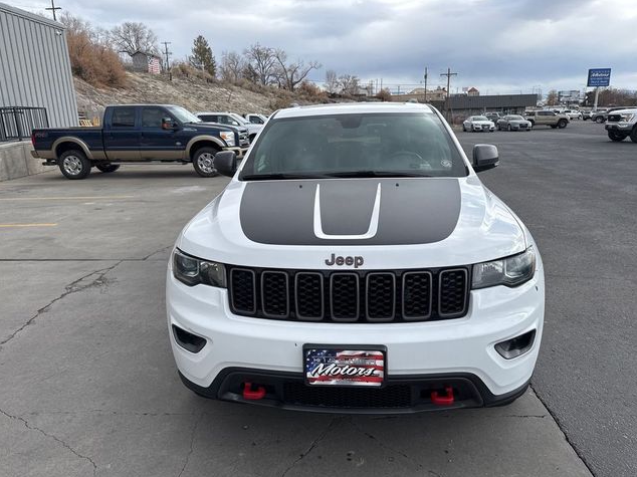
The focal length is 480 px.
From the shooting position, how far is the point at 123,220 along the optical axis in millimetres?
8235

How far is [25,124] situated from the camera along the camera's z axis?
16.3 meters

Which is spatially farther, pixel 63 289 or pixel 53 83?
pixel 53 83

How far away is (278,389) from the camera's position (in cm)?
228

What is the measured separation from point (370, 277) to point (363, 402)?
59 centimetres

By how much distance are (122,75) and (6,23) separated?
2597cm

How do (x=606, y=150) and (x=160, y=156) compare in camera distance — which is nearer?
(x=160, y=156)

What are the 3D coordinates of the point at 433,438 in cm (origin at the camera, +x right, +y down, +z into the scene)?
(62, 108, 261)

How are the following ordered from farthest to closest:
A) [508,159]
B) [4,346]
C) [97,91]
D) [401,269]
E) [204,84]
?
1. [204,84]
2. [97,91]
3. [508,159]
4. [4,346]
5. [401,269]

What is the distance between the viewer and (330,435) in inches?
105

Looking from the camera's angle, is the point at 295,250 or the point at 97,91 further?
the point at 97,91

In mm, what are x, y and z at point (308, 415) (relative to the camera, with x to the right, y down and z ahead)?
(-56, 1043, 2843)

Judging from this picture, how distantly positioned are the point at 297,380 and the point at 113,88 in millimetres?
41984

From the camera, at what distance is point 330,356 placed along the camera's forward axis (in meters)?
2.18

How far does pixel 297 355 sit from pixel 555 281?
3590 millimetres

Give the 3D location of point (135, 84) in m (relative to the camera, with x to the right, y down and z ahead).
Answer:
(-15.69, -13.15, 41.26)

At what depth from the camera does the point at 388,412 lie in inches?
86.7

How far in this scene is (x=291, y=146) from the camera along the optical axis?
3864mm

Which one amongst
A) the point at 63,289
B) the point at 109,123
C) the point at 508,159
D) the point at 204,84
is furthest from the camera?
the point at 204,84

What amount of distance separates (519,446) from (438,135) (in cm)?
236

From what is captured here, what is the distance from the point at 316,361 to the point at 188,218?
6.37 metres

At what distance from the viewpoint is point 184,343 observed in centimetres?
248

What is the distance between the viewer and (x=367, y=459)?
2.46 meters
